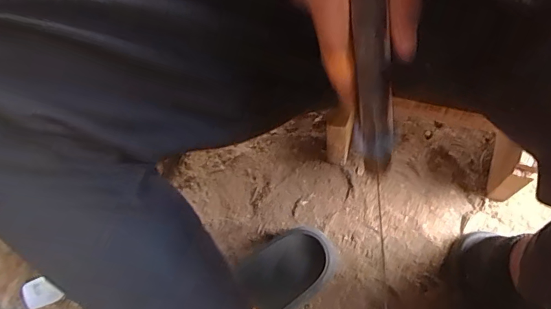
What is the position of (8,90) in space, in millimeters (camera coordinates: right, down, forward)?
(-185, -44, 315)

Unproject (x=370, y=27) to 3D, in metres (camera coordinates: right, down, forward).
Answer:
(0.051, -0.067, 0.226)

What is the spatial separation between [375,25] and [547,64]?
0.702 ft

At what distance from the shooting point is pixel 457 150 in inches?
21.22

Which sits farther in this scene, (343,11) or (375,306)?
(375,306)

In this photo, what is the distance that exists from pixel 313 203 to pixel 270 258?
93 millimetres

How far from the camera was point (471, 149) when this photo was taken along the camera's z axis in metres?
0.53

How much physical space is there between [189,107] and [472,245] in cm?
35.3

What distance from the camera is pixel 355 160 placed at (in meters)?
0.55

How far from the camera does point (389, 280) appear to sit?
488 millimetres

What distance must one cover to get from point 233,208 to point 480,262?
12.04 inches

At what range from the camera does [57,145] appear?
0.33 metres

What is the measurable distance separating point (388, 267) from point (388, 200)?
3.39 inches

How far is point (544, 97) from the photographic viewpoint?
0.35m

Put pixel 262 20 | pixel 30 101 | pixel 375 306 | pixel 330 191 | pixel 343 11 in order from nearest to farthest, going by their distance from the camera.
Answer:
pixel 343 11 < pixel 30 101 < pixel 262 20 < pixel 375 306 < pixel 330 191

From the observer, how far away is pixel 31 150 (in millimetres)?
327

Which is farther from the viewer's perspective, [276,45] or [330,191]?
[330,191]

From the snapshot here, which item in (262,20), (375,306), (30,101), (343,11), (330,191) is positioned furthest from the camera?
(330,191)

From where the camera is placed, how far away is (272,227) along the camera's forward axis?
530mm

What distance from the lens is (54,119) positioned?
331mm

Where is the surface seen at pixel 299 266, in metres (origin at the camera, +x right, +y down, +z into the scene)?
(0.029, 0.129, 0.478)

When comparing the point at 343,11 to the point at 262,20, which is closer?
the point at 343,11

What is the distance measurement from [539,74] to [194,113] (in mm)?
295
